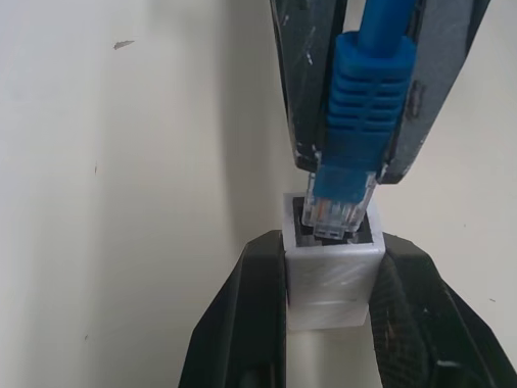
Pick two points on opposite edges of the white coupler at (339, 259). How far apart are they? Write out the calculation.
Real span ≈ 2.0 cm
Opposite edges: (285, 262), (384, 257)
Apparent span = √((384 − 285)² + (262 − 257)²) = 99 px
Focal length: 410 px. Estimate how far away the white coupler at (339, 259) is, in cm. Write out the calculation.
Depth = focal length × real span / apparent span = 410 × 2.0 / 99 = 8.3 cm
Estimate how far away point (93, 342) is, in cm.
10.8
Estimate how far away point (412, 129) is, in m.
0.065
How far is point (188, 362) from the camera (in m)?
0.062
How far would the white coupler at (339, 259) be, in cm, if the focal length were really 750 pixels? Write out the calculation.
Depth = focal length × real span / apparent span = 750 × 2.0 / 99 = 15.2 cm
